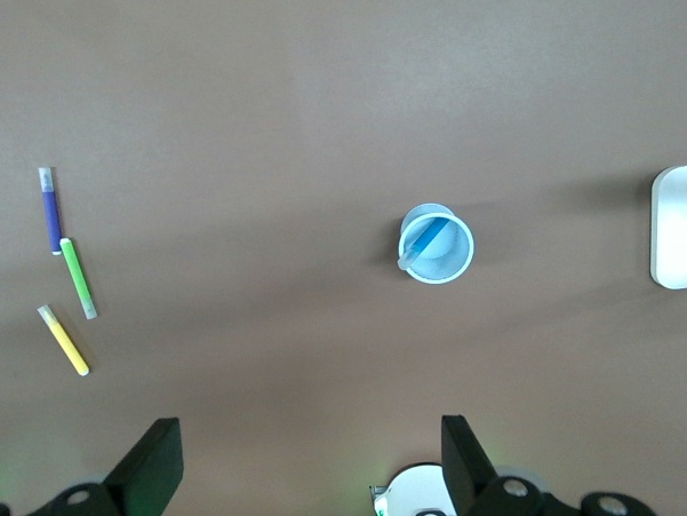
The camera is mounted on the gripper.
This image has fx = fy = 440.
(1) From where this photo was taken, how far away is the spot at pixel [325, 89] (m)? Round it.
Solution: about 0.60 m
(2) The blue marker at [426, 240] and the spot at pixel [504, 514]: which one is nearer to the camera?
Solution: the spot at pixel [504, 514]
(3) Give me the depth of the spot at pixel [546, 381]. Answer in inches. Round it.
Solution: about 27 in
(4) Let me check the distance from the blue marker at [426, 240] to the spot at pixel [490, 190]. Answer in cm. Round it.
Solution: about 12 cm
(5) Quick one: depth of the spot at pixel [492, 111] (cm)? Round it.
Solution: about 59 cm
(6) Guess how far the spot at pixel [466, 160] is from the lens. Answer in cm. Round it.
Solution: about 61 cm
